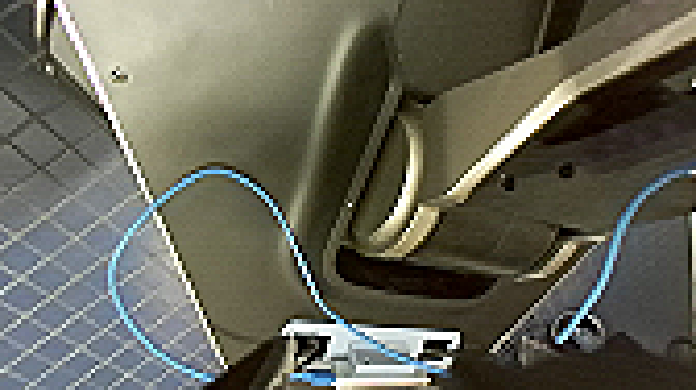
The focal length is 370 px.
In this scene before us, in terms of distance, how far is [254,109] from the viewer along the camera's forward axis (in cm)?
27.9

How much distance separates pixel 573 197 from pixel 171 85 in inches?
10.48

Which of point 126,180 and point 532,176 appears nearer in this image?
point 532,176

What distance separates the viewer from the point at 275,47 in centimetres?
27.3

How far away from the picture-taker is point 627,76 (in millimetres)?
174

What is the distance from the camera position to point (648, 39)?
0.162m

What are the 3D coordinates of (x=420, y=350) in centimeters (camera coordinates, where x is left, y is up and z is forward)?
(-8.8, -16.4, 41.9)

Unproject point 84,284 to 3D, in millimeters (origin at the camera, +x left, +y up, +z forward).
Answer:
(420, -128, 600)

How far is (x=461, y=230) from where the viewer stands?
26.4cm

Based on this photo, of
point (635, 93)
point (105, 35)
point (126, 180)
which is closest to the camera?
point (635, 93)

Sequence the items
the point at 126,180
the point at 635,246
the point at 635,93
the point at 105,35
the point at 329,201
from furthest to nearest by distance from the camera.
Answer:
the point at 635,246 > the point at 126,180 > the point at 329,201 > the point at 105,35 > the point at 635,93

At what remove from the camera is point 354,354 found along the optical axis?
0.370 metres

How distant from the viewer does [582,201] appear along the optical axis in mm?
216

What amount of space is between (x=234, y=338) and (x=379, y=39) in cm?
28.2

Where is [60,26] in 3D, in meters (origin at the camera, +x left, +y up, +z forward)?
(0.179, 0.113, 0.233)

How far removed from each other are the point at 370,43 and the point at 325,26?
37mm

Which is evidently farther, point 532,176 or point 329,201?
point 329,201

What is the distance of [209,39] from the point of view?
0.258 m

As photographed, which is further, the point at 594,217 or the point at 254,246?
the point at 254,246

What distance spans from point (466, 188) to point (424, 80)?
17.3 cm

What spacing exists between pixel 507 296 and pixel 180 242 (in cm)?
36.5

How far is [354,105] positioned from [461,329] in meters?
0.298

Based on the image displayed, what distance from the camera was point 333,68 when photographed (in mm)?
288
